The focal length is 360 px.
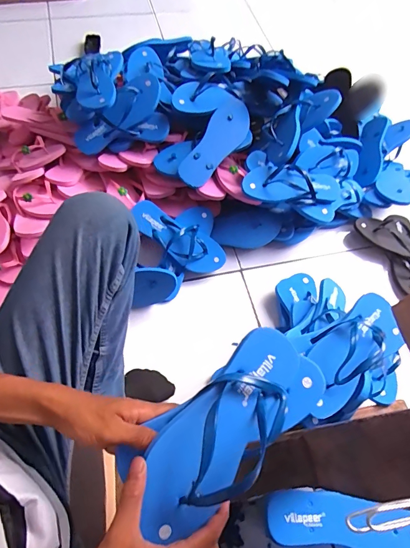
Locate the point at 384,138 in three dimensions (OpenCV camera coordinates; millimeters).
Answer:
(508, -384, 1024)

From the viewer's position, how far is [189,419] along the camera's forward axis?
1.217ft

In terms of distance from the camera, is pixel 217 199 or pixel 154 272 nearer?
pixel 154 272

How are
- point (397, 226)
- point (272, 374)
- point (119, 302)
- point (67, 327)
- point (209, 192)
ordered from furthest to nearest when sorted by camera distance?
point (397, 226), point (209, 192), point (119, 302), point (67, 327), point (272, 374)

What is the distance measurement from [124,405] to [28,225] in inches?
21.93

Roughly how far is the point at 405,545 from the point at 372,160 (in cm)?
88.2

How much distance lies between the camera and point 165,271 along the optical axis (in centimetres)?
75.8

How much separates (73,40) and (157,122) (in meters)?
0.812

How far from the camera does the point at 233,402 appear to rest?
1.250 ft

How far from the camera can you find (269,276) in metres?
0.907

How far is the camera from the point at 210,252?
33.34 inches

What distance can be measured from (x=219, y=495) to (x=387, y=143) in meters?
1.030

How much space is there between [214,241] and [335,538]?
0.605m

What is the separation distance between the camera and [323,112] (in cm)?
85.0

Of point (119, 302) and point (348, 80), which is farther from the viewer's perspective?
point (348, 80)

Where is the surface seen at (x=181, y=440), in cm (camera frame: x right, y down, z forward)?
(-2.4, 16.9, 36.7)

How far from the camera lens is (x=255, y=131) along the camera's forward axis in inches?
35.66

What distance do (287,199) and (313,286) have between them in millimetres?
218

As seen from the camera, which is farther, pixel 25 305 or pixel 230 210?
pixel 230 210

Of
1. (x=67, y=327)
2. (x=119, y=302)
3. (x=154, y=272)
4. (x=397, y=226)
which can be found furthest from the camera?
(x=397, y=226)

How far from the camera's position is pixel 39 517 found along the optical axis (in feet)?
1.210

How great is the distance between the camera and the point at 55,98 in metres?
1.016

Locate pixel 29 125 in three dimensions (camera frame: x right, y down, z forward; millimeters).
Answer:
(-441, -372, 909)
